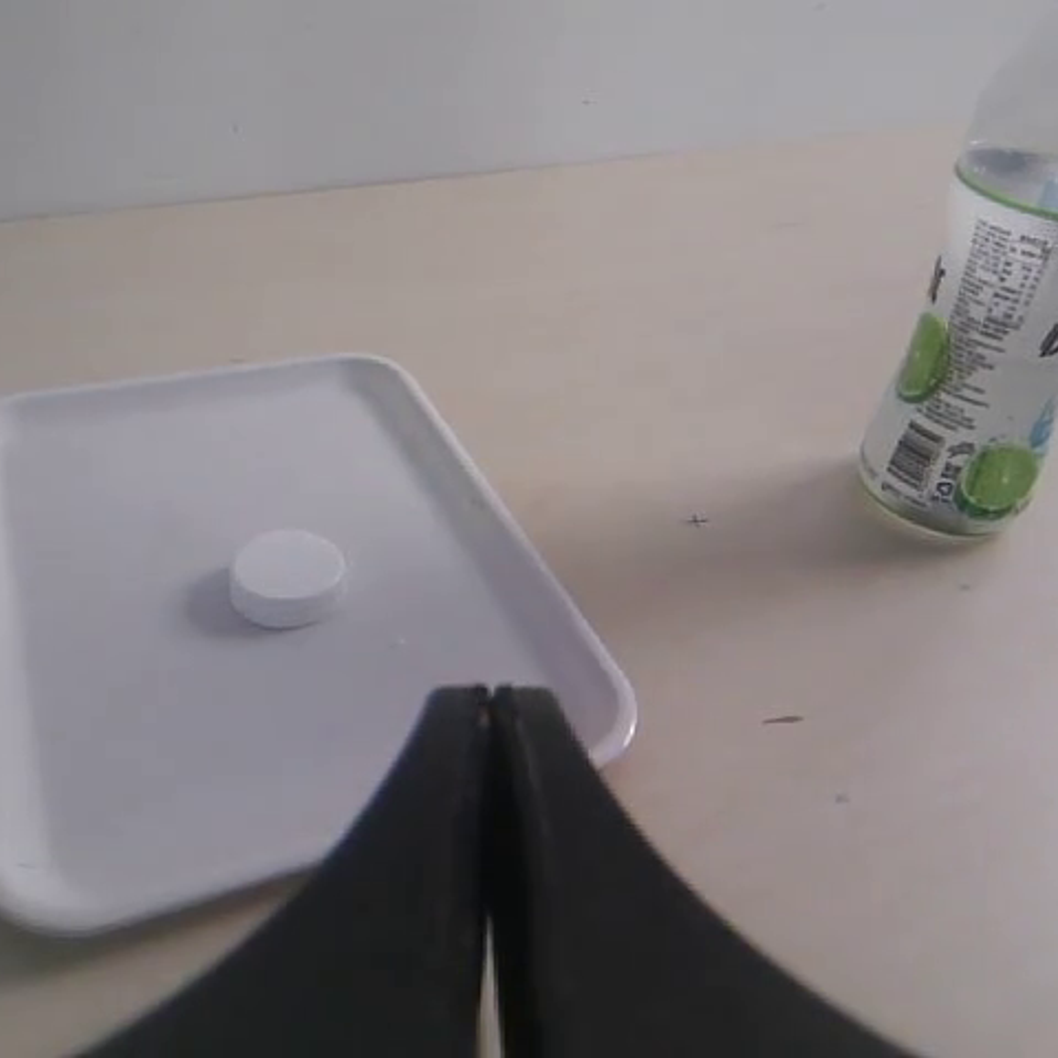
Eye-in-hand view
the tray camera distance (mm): 292
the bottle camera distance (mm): 396
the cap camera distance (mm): 379
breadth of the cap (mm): 39
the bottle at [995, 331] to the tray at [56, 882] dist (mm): 355
